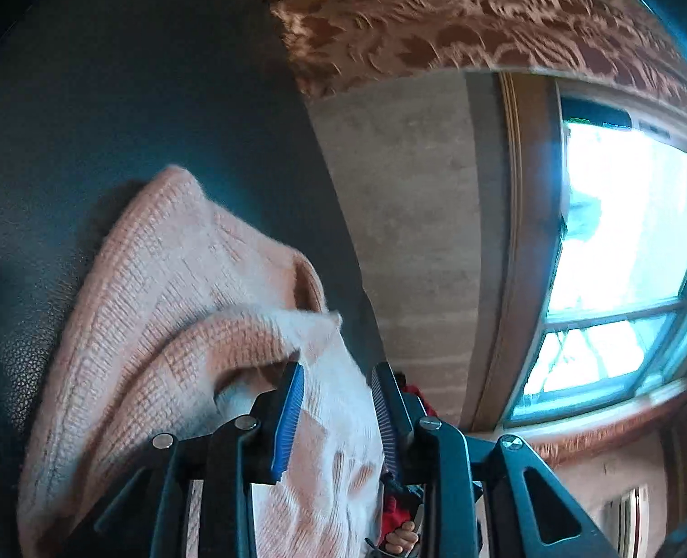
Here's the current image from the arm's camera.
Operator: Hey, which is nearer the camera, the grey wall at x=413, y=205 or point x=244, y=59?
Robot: Point x=244, y=59
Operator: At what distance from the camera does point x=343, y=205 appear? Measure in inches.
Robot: 20.5 in
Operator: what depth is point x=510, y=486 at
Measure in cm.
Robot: 4.5 cm
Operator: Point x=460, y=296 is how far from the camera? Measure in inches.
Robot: 24.5 in
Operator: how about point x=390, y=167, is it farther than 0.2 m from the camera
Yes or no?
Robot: Yes
